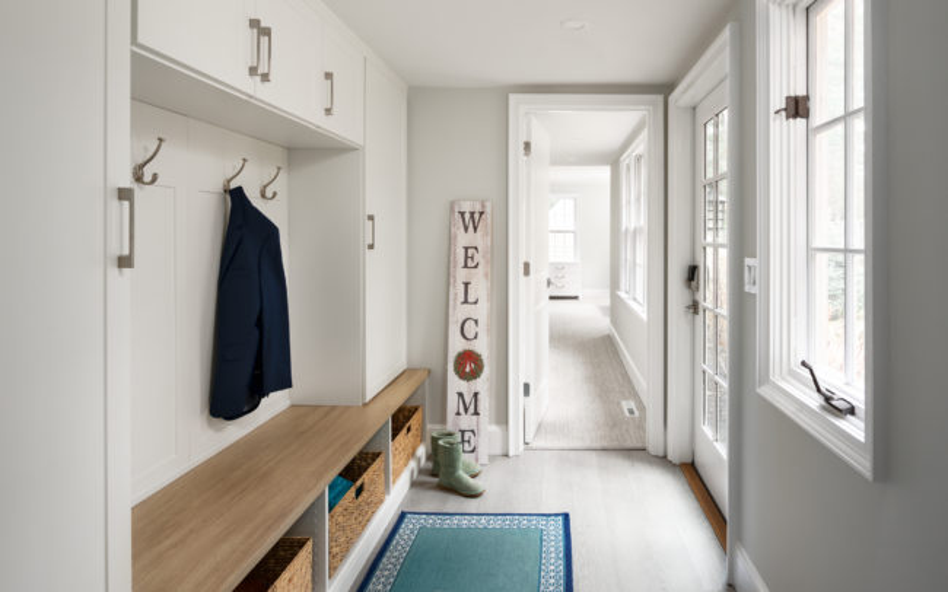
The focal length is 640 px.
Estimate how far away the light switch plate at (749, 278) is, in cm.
231.1
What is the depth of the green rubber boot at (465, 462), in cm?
360.4
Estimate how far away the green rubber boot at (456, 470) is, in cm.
341.4
